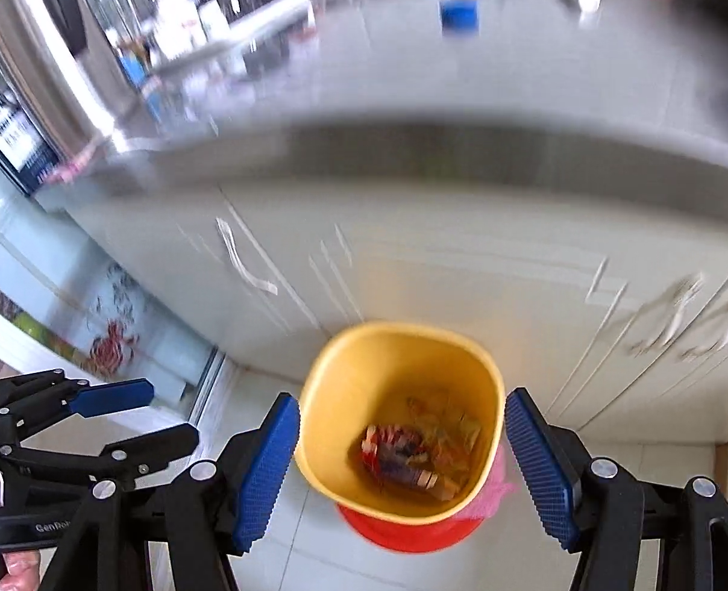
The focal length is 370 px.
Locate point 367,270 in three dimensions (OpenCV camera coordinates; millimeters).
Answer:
(3, -23, 337)

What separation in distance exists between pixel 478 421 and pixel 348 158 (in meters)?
0.443

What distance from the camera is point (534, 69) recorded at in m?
0.165

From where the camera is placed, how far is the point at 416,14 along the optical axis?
267 millimetres

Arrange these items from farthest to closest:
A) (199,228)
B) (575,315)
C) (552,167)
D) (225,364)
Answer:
(225,364) > (199,228) > (575,315) > (552,167)

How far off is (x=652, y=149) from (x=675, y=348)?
0.258 meters

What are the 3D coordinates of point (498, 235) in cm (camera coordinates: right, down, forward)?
(9.0, -4.1, 23.7)

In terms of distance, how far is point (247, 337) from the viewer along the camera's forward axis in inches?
27.67

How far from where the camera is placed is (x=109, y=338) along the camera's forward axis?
692 mm

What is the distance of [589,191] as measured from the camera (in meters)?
0.165

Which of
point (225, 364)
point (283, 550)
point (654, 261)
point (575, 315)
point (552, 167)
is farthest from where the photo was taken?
point (225, 364)

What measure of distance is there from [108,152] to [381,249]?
11.77 inches

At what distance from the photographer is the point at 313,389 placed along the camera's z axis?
0.407 meters

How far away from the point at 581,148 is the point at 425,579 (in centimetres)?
82.0

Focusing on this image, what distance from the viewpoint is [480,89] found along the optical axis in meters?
0.161

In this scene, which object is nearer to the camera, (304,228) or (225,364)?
(304,228)

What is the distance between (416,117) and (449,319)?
24.1 cm

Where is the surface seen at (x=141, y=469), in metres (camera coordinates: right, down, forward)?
(-0.096, 0.072, 0.125)

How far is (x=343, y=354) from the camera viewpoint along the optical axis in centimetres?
43.4

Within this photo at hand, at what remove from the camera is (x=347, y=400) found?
48.3 centimetres

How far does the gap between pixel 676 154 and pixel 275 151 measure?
227 mm

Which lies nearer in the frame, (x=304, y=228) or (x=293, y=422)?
(x=293, y=422)
